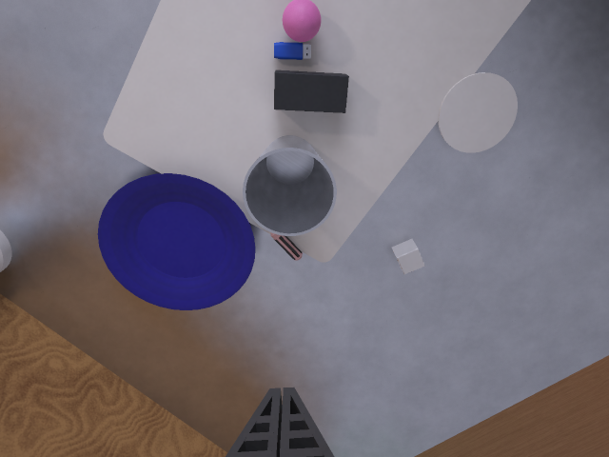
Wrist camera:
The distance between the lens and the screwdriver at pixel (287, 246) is 52.5 cm.
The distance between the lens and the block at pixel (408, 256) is 52.2 cm.
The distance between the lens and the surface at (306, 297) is 58.2 cm.
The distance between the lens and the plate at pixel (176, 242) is 53.1 cm.
